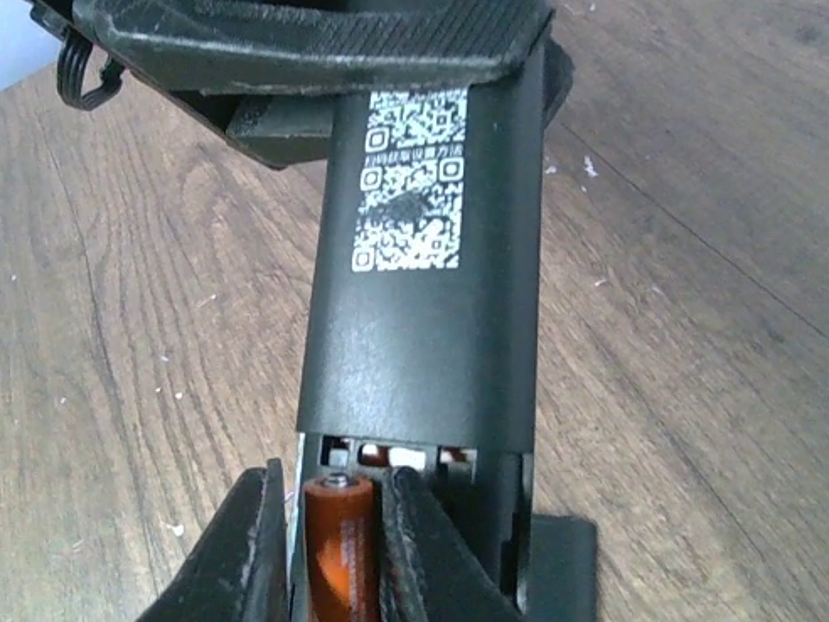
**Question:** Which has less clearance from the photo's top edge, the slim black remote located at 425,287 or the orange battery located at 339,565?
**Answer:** The slim black remote

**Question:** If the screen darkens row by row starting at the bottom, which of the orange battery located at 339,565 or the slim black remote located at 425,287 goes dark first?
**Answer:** The orange battery

